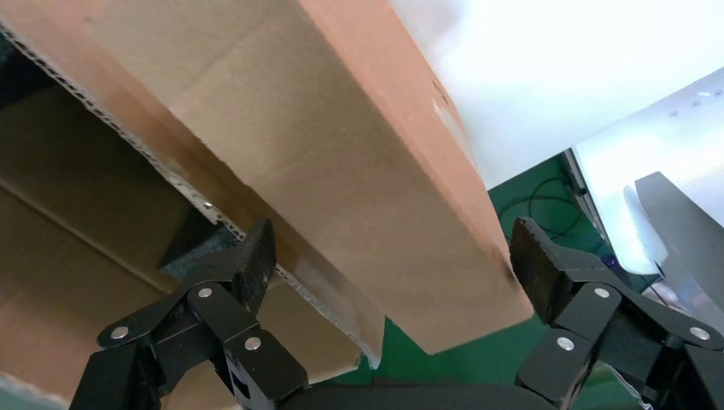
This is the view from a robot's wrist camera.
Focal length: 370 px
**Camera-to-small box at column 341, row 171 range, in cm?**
11.4 cm

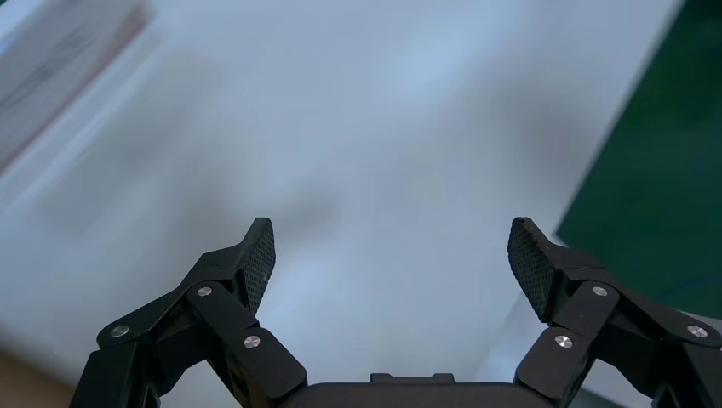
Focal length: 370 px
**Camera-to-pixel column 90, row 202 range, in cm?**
25.5 cm

